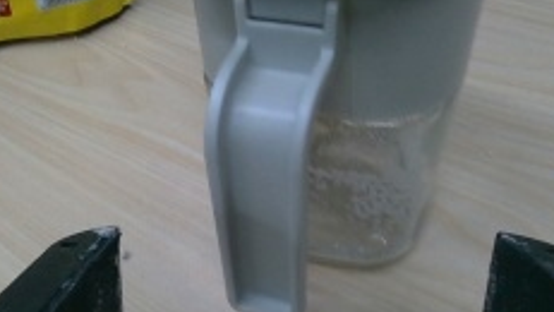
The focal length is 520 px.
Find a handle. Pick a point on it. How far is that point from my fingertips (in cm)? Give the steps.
Where the fingertips would meet: at (292, 251), depth ≈ 11.2 cm
Handle: at (279, 61), depth ≈ 11.6 cm
Forward = object depth - fingertip depth = 11.6 - 11.2 = 0.4 cm
Right of the fingertips ≈ -0.3 cm
Down from the fingertips ≈ -4.2 cm
Distance = sqrt(forward^2 + right^2 + down^2) = sqrt(0.4^2 + (-0.3)^2 + (-4.2)^2) = 4.2 cm
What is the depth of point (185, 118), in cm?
24.4
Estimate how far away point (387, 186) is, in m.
0.151
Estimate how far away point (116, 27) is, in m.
0.305
